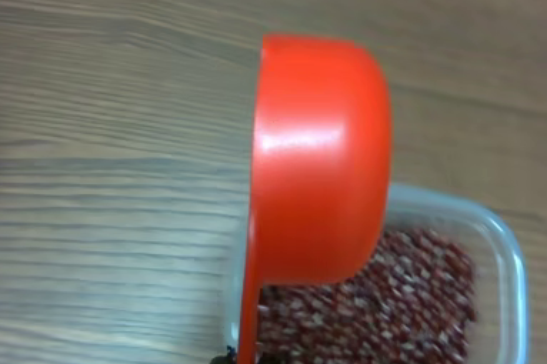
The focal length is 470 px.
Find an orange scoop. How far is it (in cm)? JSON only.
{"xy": [322, 120], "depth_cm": 8.9}
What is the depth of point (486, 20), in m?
0.37
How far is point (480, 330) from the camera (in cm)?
26.8
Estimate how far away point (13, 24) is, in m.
0.33
